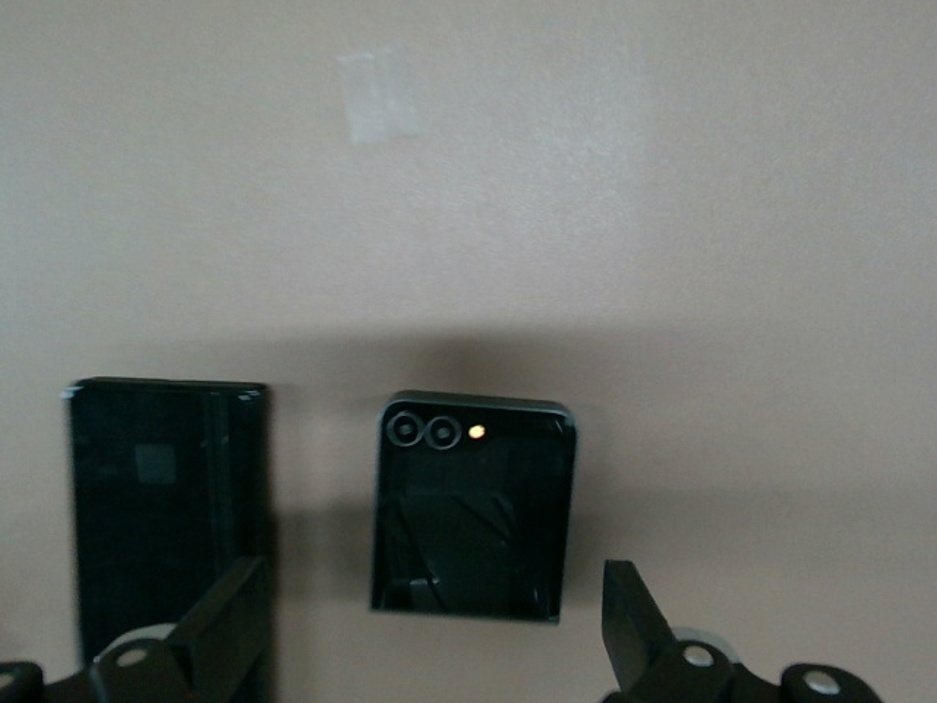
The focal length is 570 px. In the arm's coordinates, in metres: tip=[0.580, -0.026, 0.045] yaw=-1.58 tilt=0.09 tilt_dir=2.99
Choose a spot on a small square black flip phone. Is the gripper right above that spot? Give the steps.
Small square black flip phone: pixel (472, 506)
Spot straight below the gripper: (445, 513)
Error right in the image ≈ 0.009 m
Error up in the image ≈ 0.003 m
Image right, in the arm's axes = (cos(yaw), sin(yaw)) = (cos(-1.58), sin(-1.58)) = (-0.009, -1.000)
Image up, in the arm's axes = (-sin(yaw), cos(yaw)) = (1.000, -0.009)
Move = error right × image right + error up × image up = 0.009 × (-0.009, -1.000) + 0.003 × (1.000, -0.009) = (0.003, -0.009) m
New position = tip + move = (0.580, -0.026) + (0.003, -0.009) = (0.583, -0.035) m
Distance to move = √(0.003² + (-0.009)²) = 0.009 m
Lined up (within 0.02 m)? 0.009 < 0.02, so yes
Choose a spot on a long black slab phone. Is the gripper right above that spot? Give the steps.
Long black slab phone: pixel (170, 511)
Spot straight below the gripper: (445, 513)
Error right in the image ≈ -0.103 m
Error up in the image ≈ -0.001 m
Image right, in the arm's axes = (cos(yaw), sin(yaw)) = (cos(-1.58), sin(-1.58)) = (-0.009, -1.000)
Image up, in the arm's axes = (-sin(yaw), cos(yaw)) = (1.000, -0.009)
Move = error right × image right + error up × image up = -0.103 × (-0.009, -1.000) + (-0.001) × (1.000, -0.009) = (0.000, 0.103) m
New position = tip + move = (0.580, -0.026) + (0.000, 0.103) = (0.580, 0.077) m
Distance to move = √(0.000² + 0.103²) = 0.103 m
Lined up (within 0.02 m)? 0.103 ≥ 0.02, so no
